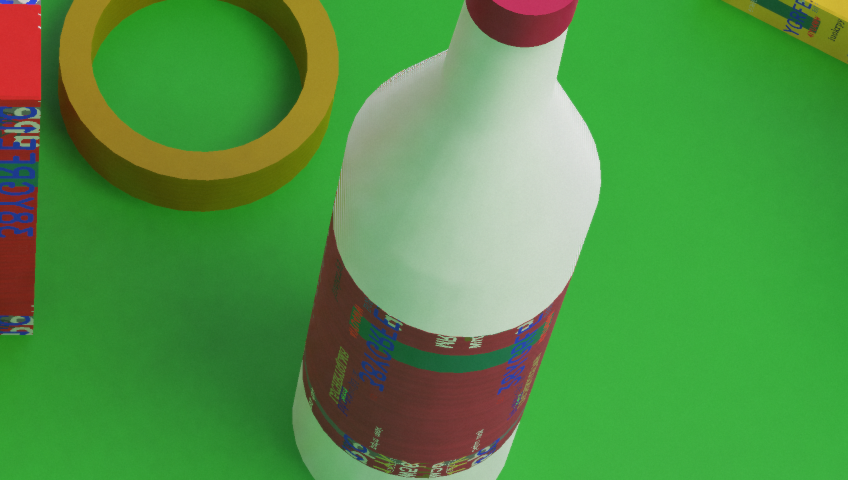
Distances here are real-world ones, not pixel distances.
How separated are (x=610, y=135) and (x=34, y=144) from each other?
0.863 ft

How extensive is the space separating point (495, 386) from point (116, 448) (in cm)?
15.8

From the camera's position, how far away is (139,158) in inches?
45.92

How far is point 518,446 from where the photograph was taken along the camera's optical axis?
1.16 metres

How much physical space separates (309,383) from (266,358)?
6.1 cm

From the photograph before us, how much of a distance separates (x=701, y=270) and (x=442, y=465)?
149 millimetres

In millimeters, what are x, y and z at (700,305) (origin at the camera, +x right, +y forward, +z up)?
(97, 1193, -23)

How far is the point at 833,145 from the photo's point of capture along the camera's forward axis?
48.38 inches

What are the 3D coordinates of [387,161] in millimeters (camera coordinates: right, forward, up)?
(-10, 970, 22)

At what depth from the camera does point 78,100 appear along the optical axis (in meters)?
1.17

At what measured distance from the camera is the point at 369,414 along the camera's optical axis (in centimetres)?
107.5

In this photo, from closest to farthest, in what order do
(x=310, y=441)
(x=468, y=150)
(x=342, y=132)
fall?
(x=468, y=150), (x=310, y=441), (x=342, y=132)

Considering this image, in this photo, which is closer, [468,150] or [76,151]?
[468,150]

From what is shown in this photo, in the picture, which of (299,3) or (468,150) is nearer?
(468,150)

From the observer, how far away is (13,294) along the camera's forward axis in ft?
3.70

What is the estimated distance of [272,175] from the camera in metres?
1.18

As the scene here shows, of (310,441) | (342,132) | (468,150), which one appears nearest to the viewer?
(468,150)

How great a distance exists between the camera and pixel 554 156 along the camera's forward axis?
3.150 feet

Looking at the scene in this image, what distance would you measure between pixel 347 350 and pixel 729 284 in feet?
0.65

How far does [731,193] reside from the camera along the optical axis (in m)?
1.22

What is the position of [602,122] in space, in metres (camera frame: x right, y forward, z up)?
(0.064, 1.222, 0.042)

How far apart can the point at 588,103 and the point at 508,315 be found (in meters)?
0.24
